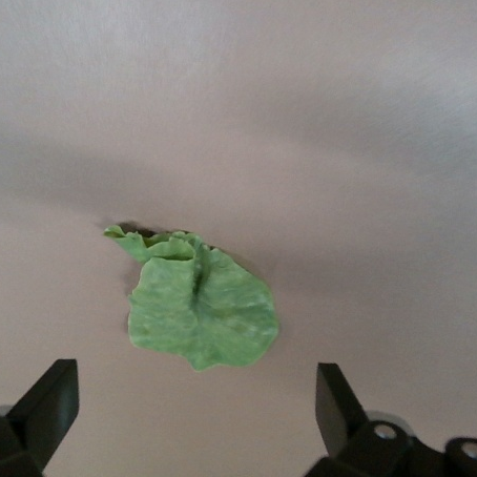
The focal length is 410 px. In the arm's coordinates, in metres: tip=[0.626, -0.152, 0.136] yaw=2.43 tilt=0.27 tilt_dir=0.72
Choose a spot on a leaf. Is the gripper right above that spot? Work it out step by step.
Leaf: at (203, 309)
Spot straight below the gripper: (216, 251)
Offset right in the picture ≈ -0.010 m
Offset up in the picture ≈ -0.046 m
Picture right, in the arm's axes = (cos(yaw), sin(yaw)) = (cos(2.43), sin(2.43)) = (-0.757, 0.653)
Picture up, in the arm's axes = (-sin(yaw), cos(yaw)) = (-0.653, -0.757)
Move = offset right · picture right + offset up · picture up = -0.010 · (-0.757, 0.653) + (-0.046) · (-0.653, -0.757) = (0.038, 0.028) m
Goal = tip + move = (0.626, -0.152) + (0.038, 0.028) = (0.664, -0.124) m
Length of the move = √(0.038² + 0.028²) = 0.047 m
Lined up (within 0.02 m)? 0.047 ≥ 0.02, so no
